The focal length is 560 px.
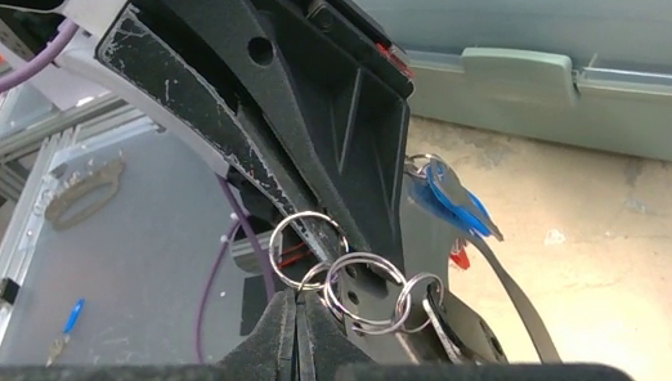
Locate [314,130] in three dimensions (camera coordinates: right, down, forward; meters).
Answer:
(-0.007, -0.019, 0.172)

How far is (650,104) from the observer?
1.403 ft

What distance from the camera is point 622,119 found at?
0.46 m

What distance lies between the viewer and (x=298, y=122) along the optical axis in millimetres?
168

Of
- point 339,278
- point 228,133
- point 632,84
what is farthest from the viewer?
point 632,84

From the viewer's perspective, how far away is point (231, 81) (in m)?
0.18

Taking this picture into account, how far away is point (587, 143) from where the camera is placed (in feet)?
1.69

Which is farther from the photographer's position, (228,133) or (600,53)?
(600,53)

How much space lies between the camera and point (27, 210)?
87.1 centimetres

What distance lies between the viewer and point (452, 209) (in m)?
0.24

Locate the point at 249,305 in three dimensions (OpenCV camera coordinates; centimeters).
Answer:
(-9.1, 12.0, 58.2)

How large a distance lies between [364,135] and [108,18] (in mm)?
100

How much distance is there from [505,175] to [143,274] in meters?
0.43

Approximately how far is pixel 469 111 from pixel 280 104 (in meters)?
0.43

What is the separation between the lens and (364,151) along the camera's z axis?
0.19 meters

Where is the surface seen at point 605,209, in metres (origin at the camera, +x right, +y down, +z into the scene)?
(0.230, 0.016, 0.491)

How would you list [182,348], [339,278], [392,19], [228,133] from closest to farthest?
[339,278]
[228,133]
[392,19]
[182,348]

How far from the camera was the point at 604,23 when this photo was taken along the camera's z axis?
16.01 inches

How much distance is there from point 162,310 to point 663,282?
1.610 feet

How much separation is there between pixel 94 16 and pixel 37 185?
81.9 cm

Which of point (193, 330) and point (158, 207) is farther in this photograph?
point (158, 207)

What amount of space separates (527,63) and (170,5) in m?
0.34

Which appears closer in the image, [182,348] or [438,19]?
[438,19]
